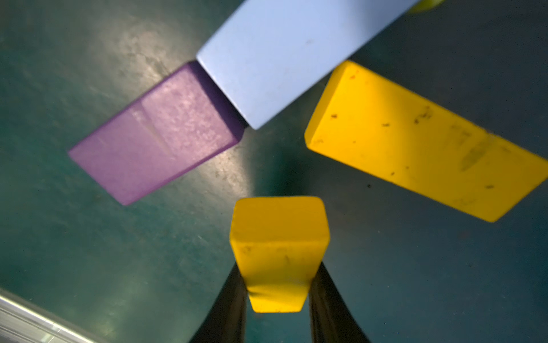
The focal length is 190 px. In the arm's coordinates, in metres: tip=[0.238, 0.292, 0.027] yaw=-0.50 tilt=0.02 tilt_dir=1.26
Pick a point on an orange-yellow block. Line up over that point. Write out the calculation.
Orange-yellow block: at (280, 227)
Where the gripper would land: (274, 274)
Error right in the image ≈ 0.002 m
Error up in the image ≈ 0.039 m
Image right, in the arm's axes = (cos(yaw), sin(yaw)) = (cos(-0.50), sin(-0.50)) = (0.878, -0.479)
Image up, in the arm's axes = (-sin(yaw), cos(yaw)) = (0.479, 0.878)
Move = error right * image right + error up * image up = 0.002 * (0.878, -0.479) + 0.039 * (0.479, 0.878) = (0.020, 0.033) m
Target = tip + move = (0.238, 0.292) + (0.020, 0.033) = (0.258, 0.325) m
Length of the move = sqrt(0.020^2 + 0.033^2) = 0.039 m
Lined up before moving (within 0.02 m)? 0.039 >= 0.02, so no
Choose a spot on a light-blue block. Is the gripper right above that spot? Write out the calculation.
Light-blue block: at (280, 42)
Where the gripper would land: (274, 274)
Error right in the image ≈ 0.001 m
Error up in the image ≈ 0.092 m
Image right, in the arm's axes = (cos(yaw), sin(yaw)) = (cos(-0.50), sin(-0.50)) = (0.878, -0.479)
Image up, in the arm's axes = (-sin(yaw), cos(yaw)) = (0.479, 0.878)
Move = error right * image right + error up * image up = 0.001 * (0.878, -0.479) + 0.092 * (0.479, 0.878) = (0.045, 0.080) m
Target = tip + move = (0.238, 0.292) + (0.045, 0.080) = (0.283, 0.372) m
Length of the move = sqrt(0.045^2 + 0.080^2) = 0.092 m
Lined up (within 0.02 m)? 0.092 >= 0.02, so no
